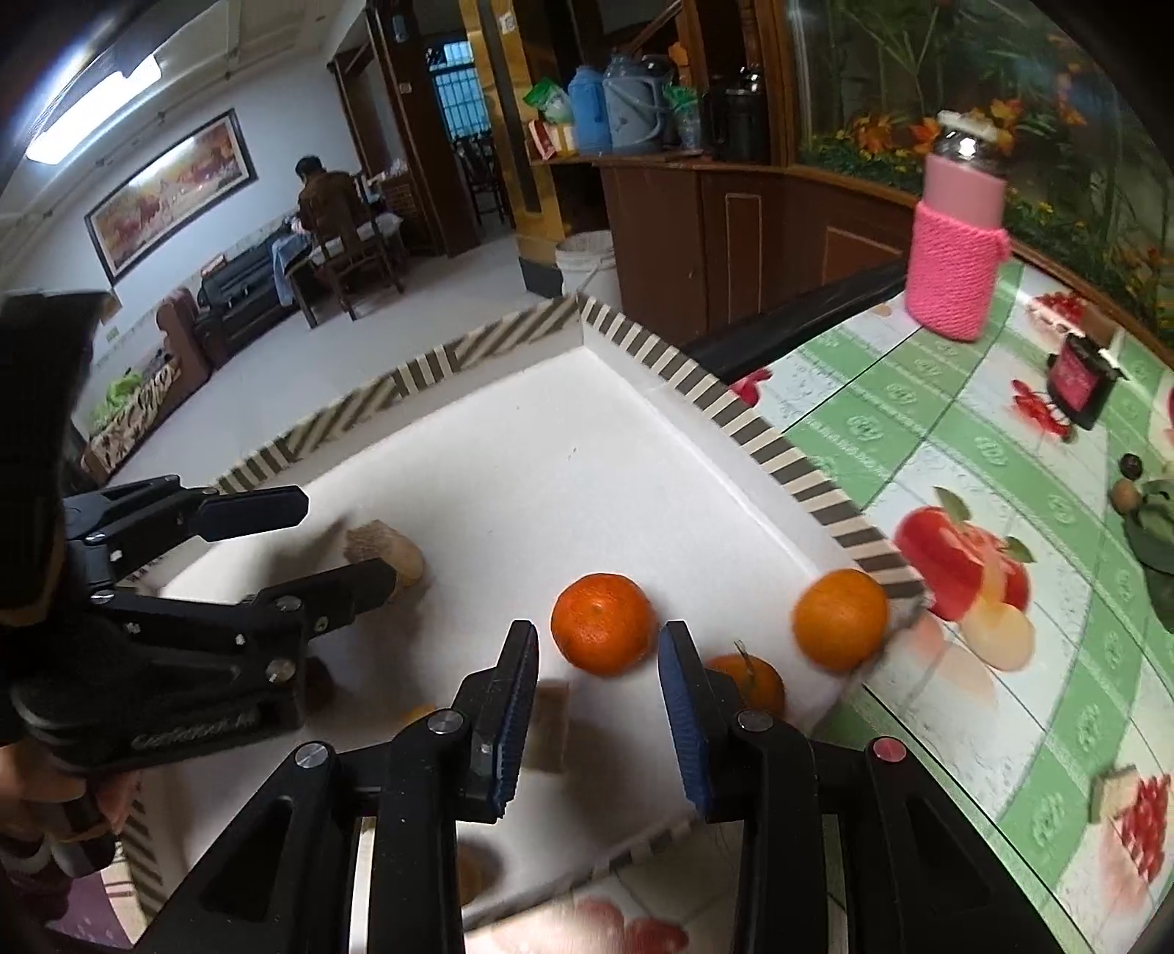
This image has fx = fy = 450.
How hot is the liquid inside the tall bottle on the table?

The photo can't show whether there is any liquid in the bottle or how hot it would be.

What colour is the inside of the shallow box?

The inside of the box is white.

Determine whether the orange mandarin seen at (603,624) is narrower than 0.6 inches. Write 1 for yes and 0 for no.

0

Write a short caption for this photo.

Grippers over a box of oranges

